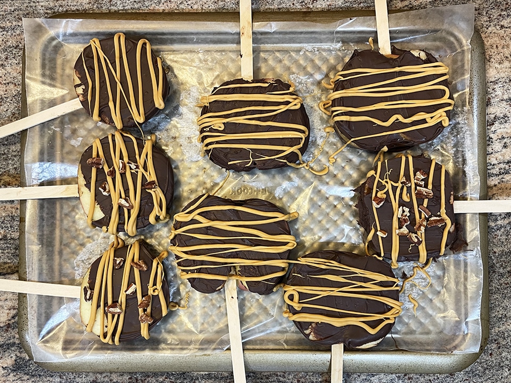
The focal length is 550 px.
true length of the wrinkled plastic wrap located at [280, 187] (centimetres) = 33.9
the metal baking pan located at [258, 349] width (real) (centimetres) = 34.2
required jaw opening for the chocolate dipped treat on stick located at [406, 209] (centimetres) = 7.3
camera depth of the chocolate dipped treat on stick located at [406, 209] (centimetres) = 38.3
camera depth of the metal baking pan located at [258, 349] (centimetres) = 40.5
